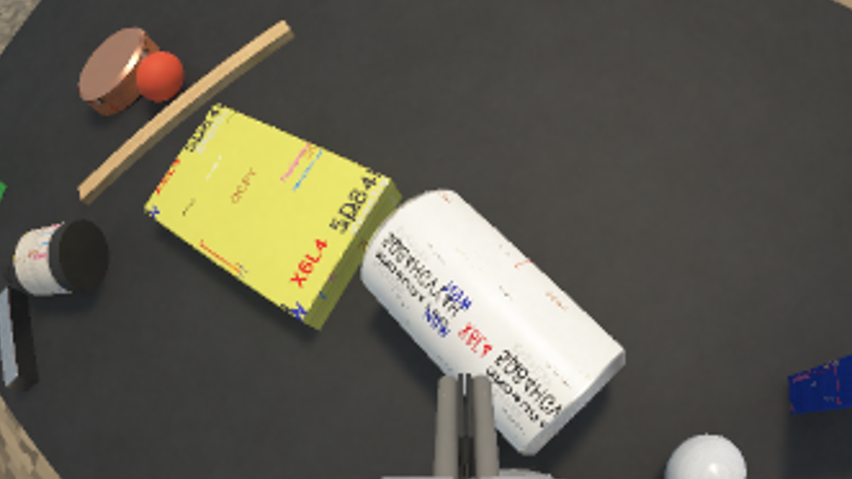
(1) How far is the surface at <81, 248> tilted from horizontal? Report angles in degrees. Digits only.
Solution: 90
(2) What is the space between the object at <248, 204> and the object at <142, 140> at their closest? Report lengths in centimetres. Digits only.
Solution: 4.0
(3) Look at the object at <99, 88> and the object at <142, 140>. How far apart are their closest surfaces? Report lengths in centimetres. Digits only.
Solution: 4.9
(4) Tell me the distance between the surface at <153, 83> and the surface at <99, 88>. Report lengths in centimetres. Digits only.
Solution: 7.3
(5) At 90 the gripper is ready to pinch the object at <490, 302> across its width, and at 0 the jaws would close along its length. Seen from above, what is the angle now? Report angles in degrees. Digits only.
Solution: 48
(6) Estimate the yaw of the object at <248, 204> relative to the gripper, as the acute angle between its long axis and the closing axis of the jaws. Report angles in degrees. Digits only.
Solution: 32
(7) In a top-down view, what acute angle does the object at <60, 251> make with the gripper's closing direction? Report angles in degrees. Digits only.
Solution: 0
